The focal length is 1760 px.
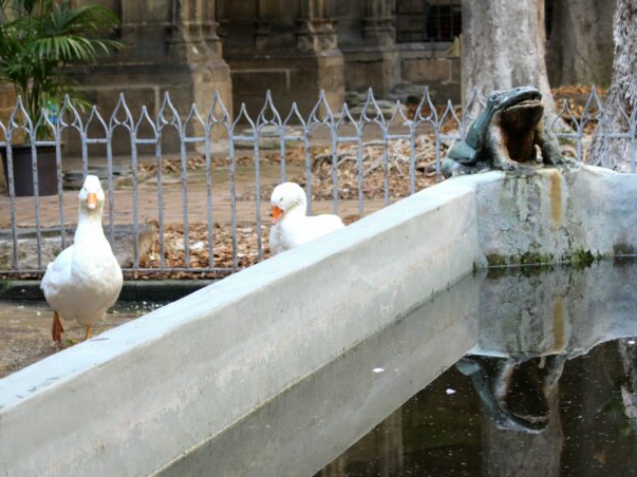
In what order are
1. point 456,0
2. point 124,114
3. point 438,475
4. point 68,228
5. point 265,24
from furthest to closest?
1. point 456,0
2. point 265,24
3. point 124,114
4. point 68,228
5. point 438,475

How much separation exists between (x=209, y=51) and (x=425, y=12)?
9315 millimetres

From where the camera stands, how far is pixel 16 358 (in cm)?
751

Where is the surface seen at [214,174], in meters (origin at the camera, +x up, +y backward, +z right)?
(0.58, -15.84, -0.93)

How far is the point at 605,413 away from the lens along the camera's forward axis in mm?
6494

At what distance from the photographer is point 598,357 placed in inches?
293

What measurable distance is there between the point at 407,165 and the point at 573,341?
709 centimetres

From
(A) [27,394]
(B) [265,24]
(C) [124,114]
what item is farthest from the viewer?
(B) [265,24]

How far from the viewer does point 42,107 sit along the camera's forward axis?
13.5 m

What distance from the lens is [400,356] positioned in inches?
287

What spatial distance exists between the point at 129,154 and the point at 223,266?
7.93 m

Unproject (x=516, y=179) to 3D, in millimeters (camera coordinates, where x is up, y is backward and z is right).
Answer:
(302, -9070, 1018)

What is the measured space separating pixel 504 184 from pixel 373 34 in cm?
1459

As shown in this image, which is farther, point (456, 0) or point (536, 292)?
point (456, 0)

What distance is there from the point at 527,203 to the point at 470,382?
2.29 m

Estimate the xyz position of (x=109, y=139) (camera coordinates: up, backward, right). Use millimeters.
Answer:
(533, -9470, -1129)

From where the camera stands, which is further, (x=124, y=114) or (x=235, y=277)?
(x=124, y=114)

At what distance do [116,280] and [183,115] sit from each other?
9.95 m

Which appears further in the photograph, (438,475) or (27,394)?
(438,475)

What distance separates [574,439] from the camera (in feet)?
20.1

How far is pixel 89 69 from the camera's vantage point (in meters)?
17.3

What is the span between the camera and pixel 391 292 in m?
7.62

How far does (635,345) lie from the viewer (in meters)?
7.65
